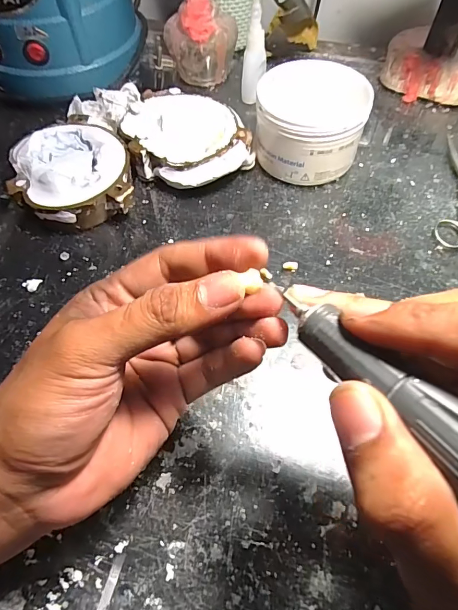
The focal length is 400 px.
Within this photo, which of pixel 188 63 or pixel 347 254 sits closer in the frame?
pixel 347 254

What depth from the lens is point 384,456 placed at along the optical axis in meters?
0.10

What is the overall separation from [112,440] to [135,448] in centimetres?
1.1

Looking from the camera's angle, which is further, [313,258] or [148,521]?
[313,258]

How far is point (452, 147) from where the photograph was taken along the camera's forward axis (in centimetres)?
37.0

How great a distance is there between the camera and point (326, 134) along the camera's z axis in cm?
30.6

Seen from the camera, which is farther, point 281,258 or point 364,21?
point 364,21

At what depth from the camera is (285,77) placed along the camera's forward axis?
1.080 ft

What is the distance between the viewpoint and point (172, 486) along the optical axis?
22.1 centimetres

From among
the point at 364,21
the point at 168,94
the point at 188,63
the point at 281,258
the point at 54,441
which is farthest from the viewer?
the point at 364,21

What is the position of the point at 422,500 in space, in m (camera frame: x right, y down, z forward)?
(0.043, 0.044, 0.089)

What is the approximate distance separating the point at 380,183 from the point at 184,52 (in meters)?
0.23

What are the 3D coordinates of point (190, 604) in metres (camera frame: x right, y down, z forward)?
(-0.018, 0.144, 0.193)

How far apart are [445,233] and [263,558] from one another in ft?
0.88

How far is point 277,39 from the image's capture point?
16.82 inches

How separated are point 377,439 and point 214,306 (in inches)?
2.83

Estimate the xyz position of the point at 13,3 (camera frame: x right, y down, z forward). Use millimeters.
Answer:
(-183, -257, 341)

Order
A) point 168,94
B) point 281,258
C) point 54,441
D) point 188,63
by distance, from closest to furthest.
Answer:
point 54,441
point 281,258
point 168,94
point 188,63

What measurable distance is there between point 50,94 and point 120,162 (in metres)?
0.15

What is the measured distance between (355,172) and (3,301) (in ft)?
1.00

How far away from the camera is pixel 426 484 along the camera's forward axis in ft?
0.30

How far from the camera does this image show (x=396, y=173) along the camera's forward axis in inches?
14.10

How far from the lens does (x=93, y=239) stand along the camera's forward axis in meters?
0.32
